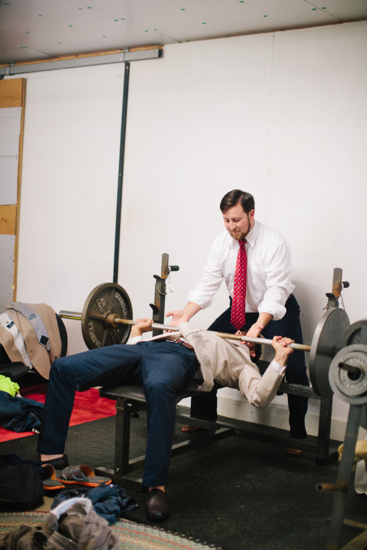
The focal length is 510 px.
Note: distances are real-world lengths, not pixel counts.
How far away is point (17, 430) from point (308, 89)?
3.04 m

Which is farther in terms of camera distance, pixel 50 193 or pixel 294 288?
pixel 50 193

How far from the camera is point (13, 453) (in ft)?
8.61

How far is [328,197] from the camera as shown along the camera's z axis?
11.4 feet

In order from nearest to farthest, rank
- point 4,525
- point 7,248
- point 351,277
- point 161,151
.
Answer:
point 4,525 → point 351,277 → point 161,151 → point 7,248

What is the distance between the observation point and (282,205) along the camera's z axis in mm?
3674

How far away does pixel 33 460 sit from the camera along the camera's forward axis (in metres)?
2.58

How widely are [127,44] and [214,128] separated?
3.69 ft

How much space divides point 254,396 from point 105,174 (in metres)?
2.64

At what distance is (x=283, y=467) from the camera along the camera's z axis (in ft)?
9.85

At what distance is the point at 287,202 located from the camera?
3654mm

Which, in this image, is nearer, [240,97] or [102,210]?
[240,97]

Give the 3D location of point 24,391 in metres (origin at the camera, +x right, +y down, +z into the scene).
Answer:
(-1.34, 0.98, 4.30)

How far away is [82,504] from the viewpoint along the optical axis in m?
1.98

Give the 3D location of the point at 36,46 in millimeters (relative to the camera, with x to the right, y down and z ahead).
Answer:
(-1313, -2043, 4562)

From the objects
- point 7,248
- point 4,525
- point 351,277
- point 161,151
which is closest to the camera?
point 4,525

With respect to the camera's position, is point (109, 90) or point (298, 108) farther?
point (109, 90)

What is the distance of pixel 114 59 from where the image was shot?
444 cm

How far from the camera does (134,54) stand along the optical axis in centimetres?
432

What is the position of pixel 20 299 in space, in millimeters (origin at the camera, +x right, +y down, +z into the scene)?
(-1633, 249, 5113)

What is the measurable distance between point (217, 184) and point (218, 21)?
115 centimetres

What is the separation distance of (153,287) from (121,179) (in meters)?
0.99

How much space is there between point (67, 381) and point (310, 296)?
5.97ft
